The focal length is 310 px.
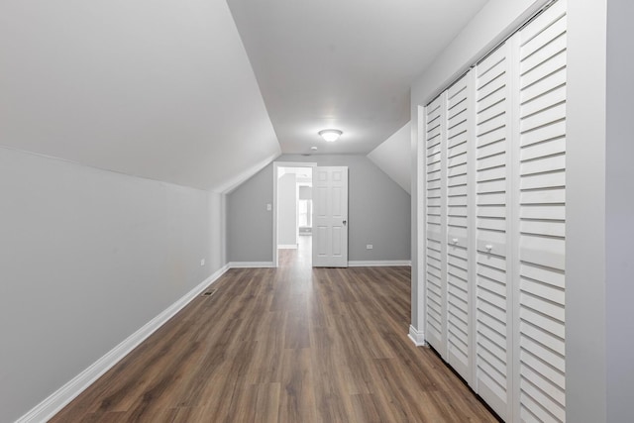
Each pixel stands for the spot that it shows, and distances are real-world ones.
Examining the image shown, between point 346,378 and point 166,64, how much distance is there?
2.19m

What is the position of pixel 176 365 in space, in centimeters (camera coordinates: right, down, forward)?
(-101, 111, 220)

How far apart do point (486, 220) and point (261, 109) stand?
8.14 ft

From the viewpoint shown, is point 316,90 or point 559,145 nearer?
point 559,145

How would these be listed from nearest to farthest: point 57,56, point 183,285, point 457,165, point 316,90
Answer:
point 57,56 → point 457,165 → point 316,90 → point 183,285

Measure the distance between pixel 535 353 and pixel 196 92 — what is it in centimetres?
242

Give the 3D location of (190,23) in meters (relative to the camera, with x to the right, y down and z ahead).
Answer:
(-0.65, -0.97, 1.57)

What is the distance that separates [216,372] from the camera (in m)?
2.10

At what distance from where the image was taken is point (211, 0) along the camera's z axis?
1.56 m

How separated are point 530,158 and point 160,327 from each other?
10.5 feet

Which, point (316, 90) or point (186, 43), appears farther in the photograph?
point (316, 90)

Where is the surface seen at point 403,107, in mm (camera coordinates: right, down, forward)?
(958, -1149, 3375)

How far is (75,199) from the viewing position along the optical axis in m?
1.82

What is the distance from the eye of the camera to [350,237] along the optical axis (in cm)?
617

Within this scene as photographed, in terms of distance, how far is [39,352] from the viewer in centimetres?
155

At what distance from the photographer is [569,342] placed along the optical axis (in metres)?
1.17

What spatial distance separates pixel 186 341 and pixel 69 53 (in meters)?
2.23

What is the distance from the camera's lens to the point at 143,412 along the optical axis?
1685 mm

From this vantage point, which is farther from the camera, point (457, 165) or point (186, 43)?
point (457, 165)

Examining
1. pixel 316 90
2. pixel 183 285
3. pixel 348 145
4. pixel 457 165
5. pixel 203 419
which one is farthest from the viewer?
pixel 348 145

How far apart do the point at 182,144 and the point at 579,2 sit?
2.57 m

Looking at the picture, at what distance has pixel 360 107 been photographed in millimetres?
3389

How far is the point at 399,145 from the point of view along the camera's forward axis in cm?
474
